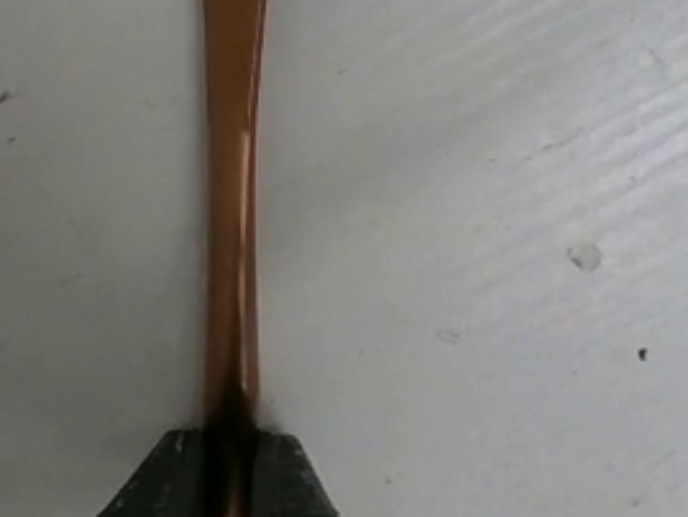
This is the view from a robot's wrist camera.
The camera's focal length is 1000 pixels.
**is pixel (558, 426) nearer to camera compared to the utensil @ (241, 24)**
No.

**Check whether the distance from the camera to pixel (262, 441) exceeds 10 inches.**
No.

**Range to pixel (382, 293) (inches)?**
5.5 inches from the camera.

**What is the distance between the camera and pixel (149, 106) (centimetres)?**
Roughly 12.5 centimetres.

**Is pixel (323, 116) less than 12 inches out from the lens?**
Yes.

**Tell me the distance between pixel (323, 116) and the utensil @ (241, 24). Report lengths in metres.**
roughly 0.015 metres

